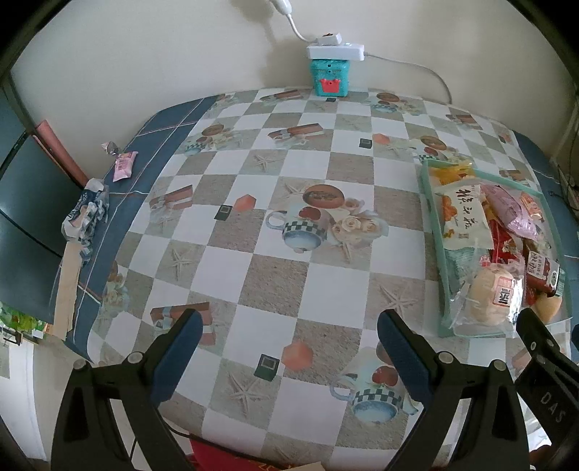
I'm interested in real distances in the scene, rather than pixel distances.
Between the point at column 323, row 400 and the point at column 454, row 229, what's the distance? About 8.7 inches.
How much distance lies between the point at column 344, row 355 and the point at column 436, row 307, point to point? Around 4.4 inches, point to point.
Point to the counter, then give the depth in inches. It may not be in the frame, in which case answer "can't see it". column 290, row 217, 10.7 inches
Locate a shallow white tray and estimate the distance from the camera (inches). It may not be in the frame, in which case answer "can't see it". can't see it
